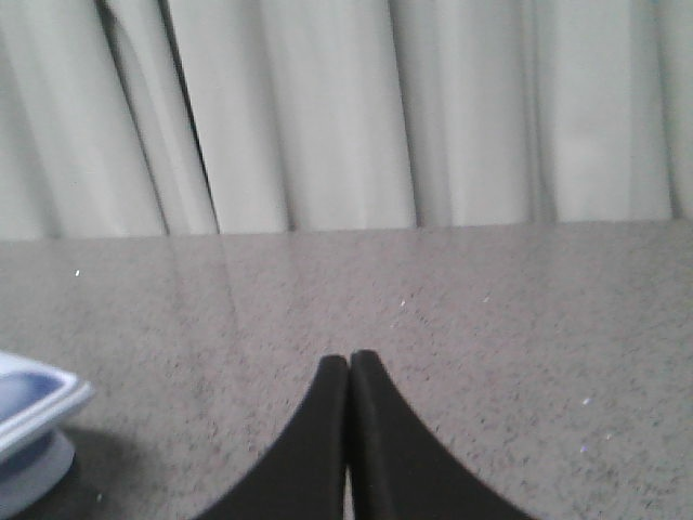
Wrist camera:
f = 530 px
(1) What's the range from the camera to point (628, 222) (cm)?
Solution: 60.7 centimetres.
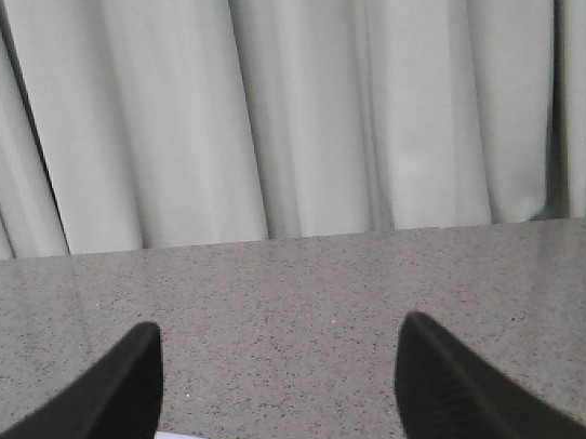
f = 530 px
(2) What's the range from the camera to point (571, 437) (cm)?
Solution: 7.0 centimetres.
